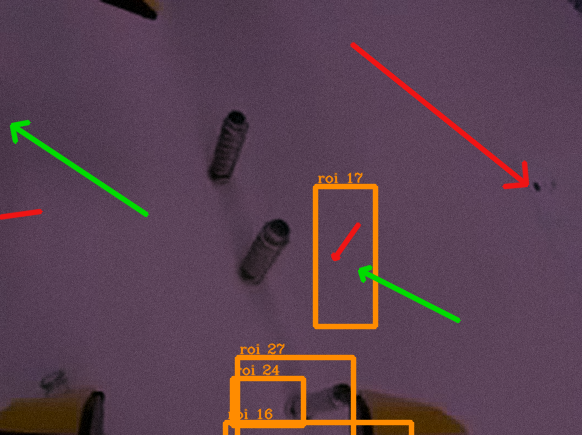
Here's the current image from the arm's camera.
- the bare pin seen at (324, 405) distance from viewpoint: 20.5 centimetres
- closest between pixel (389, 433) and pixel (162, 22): pixel (389, 433)
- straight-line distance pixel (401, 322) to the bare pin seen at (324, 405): 10.7 centimetres
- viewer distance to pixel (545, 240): 38.2 centimetres
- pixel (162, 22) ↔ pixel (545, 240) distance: 39.8 centimetres
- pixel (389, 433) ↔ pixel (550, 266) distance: 34.9 centimetres
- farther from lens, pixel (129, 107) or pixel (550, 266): pixel (550, 266)
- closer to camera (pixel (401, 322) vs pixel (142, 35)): pixel (401, 322)
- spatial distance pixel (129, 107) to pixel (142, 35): 8.5 centimetres
